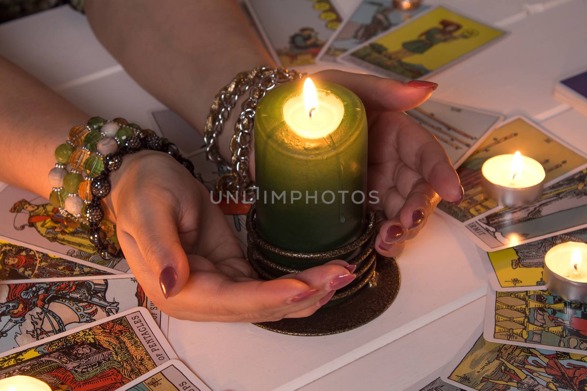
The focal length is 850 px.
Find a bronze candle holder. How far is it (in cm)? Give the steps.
Pixel: (346, 298)
Opposite edges: (251, 264), (397, 295)
Size in pixels = √((397 - 251)² + (295 - 264)²) = 149 px
True size ≈ 8.0 cm
Distance = focal length · true size / size in pixels = 850 · 8.0 / 149 = 45.6 cm
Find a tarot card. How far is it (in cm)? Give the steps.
Pixel: (422, 45)
Opposite edges: (342, 61), (503, 31)
Size in pixels = √((503 - 342)² + (61 - 31)²) = 164 px
True size ≈ 12.9 cm
Distance = focal length · true size / size in pixels = 850 · 12.9 / 164 = 66.9 cm
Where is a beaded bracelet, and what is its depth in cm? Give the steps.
Pixel: (97, 170)
Opposite edges: (75, 220), (127, 121)
Size in pixels = √((127 - 75)² + (220 - 121)²) = 112 px
True size ≈ 6.5 cm
Distance = focal length · true size / size in pixels = 850 · 6.5 / 112 = 49.3 cm
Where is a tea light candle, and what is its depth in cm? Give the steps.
Pixel: (512, 179)
Opposite edges: (482, 174), (543, 183)
Size in pixels = √((543 - 482)² + (183 - 174)²) = 62 px
True size ≈ 3.9 cm
Distance = focal length · true size / size in pixels = 850 · 3.9 / 62 = 53.5 cm
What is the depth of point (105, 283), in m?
0.489
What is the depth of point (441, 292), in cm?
47.1
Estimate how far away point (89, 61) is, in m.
0.670
